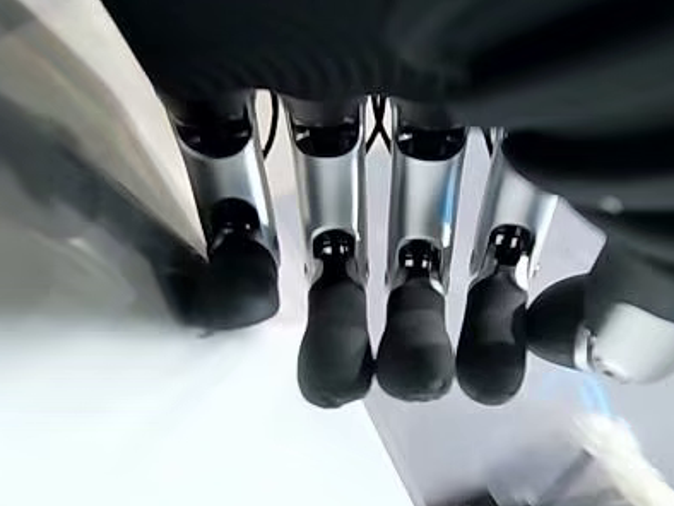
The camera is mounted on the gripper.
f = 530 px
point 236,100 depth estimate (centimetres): 10.5
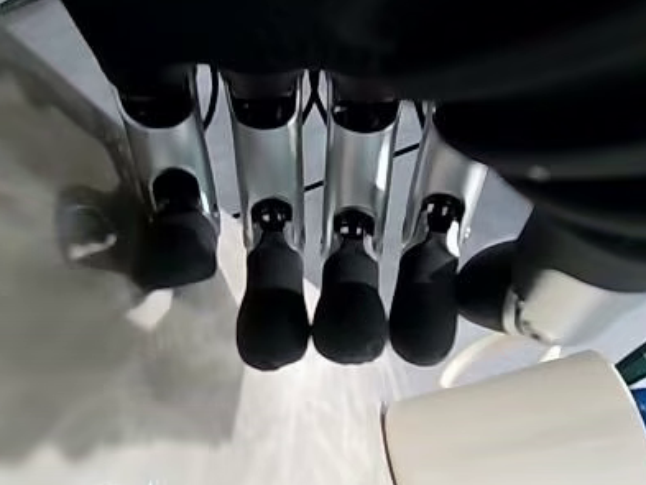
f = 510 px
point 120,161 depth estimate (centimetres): 12.6
